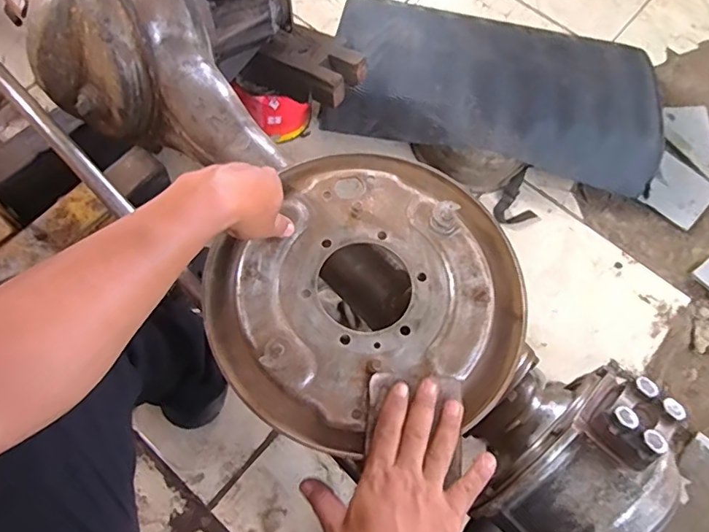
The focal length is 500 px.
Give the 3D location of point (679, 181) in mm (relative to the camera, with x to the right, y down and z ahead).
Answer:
(618, -164, 1038)

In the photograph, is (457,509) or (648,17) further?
(648,17)

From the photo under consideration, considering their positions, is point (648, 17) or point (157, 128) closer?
point (157, 128)

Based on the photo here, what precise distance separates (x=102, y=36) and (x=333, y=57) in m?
0.362

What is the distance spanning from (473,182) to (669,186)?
388 mm

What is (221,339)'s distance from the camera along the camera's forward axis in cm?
46.1

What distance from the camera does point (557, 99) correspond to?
0.917m

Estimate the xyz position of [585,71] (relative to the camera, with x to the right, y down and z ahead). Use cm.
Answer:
(41.4, -35.5, 96.0)

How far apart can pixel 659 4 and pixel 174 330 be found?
4.207 feet

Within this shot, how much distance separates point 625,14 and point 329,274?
107.7 cm

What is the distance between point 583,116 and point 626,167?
0.121 m

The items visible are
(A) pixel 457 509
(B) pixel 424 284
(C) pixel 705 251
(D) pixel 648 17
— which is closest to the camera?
(A) pixel 457 509

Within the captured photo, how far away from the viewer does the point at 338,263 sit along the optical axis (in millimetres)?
529

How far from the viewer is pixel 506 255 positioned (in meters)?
0.528

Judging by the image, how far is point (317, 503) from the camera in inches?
16.61

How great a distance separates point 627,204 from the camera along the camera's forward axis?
101.3 centimetres

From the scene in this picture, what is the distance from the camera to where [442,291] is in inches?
19.62

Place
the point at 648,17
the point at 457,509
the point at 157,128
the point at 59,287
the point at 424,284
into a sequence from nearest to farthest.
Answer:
the point at 59,287, the point at 457,509, the point at 424,284, the point at 157,128, the point at 648,17

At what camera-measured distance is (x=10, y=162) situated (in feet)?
2.252

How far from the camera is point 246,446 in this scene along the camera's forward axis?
2.479 feet

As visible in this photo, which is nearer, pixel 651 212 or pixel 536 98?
pixel 536 98

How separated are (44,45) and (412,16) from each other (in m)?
0.672

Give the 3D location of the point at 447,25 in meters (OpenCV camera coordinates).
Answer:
(0.170, -0.453, 0.965)
